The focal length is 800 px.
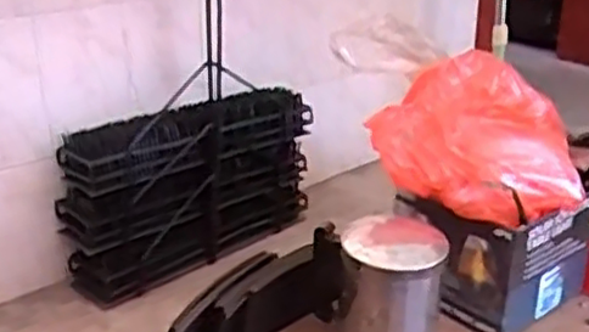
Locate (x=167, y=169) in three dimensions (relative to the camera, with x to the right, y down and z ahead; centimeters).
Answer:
(-26.5, 0.8, 165.8)

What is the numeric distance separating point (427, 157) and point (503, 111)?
0.289 feet

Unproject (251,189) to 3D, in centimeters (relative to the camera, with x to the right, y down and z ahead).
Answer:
(-10.0, 5.4, 185.3)

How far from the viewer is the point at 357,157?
2311mm

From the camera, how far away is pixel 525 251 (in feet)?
2.111

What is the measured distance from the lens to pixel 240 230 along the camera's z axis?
189.6cm

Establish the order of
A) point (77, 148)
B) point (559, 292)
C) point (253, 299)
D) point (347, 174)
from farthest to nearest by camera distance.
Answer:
point (347, 174) → point (77, 148) → point (559, 292) → point (253, 299)

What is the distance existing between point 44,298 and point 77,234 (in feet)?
0.520

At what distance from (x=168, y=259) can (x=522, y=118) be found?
3.800 feet

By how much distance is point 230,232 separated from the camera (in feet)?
6.168

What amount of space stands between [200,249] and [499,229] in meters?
1.242

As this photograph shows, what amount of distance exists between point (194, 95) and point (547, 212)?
1.143 m

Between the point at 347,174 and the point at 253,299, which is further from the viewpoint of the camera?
the point at 347,174

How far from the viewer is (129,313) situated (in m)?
1.686

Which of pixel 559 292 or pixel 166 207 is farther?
pixel 166 207

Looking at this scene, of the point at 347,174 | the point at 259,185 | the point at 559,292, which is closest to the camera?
the point at 559,292

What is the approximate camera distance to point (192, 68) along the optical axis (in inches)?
64.66

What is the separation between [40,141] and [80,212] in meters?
0.164

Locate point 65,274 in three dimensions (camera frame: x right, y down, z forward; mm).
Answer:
(-486, 229, 1681)

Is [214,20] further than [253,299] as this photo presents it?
Yes

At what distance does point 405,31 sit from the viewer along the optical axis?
67.5cm

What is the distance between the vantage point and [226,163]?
5.752ft

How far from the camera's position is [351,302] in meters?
0.620
